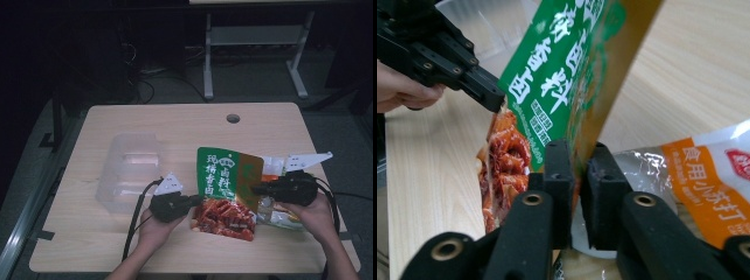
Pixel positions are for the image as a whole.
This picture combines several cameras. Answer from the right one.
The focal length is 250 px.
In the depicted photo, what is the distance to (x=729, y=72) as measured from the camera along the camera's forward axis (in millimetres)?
294

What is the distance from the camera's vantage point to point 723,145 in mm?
214

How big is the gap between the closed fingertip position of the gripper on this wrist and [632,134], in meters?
0.165

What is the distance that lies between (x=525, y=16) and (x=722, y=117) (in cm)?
34.5

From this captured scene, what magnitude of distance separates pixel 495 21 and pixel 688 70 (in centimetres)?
30.8

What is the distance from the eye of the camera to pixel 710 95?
0.278 meters

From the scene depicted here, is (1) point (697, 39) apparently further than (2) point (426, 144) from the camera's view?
Yes

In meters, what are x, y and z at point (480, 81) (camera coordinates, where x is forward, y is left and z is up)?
(0.212, 0.071, 0.050)

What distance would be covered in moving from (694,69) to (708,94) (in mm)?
45

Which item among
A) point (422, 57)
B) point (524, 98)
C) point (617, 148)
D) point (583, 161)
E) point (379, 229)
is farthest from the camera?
point (379, 229)

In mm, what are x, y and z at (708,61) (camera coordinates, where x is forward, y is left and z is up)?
(315, -174, 95)

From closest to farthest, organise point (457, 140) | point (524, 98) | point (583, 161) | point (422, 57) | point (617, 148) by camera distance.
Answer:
point (583, 161) < point (524, 98) < point (422, 57) < point (617, 148) < point (457, 140)

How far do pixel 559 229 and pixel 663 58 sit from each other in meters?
0.317

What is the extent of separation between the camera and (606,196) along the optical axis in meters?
0.075

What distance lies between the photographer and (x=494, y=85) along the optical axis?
0.213 m

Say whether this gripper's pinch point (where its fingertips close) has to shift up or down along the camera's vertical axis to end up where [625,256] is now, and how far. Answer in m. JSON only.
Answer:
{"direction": "down", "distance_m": 0.023}

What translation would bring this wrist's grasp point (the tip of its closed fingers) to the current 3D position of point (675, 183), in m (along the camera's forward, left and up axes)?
(0.081, -0.081, -0.024)

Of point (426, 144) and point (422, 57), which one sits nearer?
point (422, 57)

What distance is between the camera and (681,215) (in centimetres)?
16.6

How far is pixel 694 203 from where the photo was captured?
173 mm

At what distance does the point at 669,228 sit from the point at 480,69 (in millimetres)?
210

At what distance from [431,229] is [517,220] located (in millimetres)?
214

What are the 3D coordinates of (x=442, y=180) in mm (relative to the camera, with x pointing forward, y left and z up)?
(266, 131, -44)

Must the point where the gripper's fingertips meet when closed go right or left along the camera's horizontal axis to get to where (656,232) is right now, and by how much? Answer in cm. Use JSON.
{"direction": "right", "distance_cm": 1.9}

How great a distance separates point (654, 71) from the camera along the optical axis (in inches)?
12.60

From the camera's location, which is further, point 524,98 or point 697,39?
point 697,39

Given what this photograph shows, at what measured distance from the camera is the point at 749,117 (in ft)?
0.822
